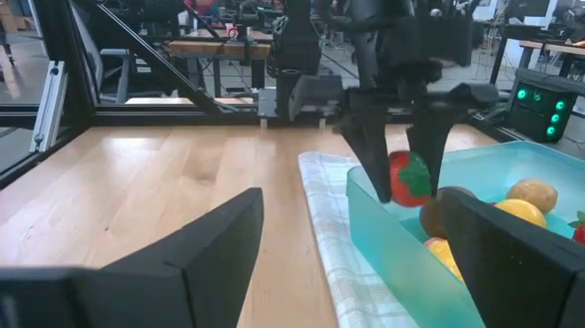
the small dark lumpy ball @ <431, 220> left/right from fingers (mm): 89 to the right
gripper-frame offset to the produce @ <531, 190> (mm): 212 to the right; 100 down; 204 forward
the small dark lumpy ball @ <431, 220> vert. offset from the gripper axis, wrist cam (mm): 101 down
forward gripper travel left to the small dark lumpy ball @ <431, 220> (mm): 149
